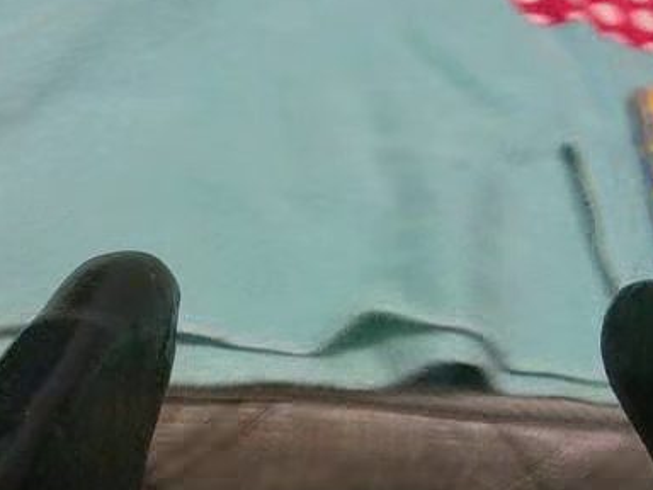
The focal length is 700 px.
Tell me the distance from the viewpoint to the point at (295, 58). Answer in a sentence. Measured from the camera, the point at (295, 58) is 32.3 centimeters away.
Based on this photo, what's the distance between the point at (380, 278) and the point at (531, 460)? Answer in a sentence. A straight line from the point at (380, 278) to the point at (531, 460) would be 8.4 centimeters long.
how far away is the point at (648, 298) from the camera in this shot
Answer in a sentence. The point at (648, 298) appears at a camera distance of 9.2 centimeters.
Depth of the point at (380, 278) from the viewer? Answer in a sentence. The point at (380, 278) lies at roughly 24.8 centimeters from the camera.
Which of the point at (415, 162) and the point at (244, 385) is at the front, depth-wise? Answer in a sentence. Of the point at (244, 385) and the point at (415, 162), the one nearer the lens is the point at (244, 385).
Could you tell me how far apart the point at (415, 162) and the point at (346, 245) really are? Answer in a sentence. The 3D distance between the point at (415, 162) and the point at (346, 245) comes to 5.9 centimeters.
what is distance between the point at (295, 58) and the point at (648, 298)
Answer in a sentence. Going straight from the point at (295, 58) to the point at (648, 298) covers 25.5 centimeters.
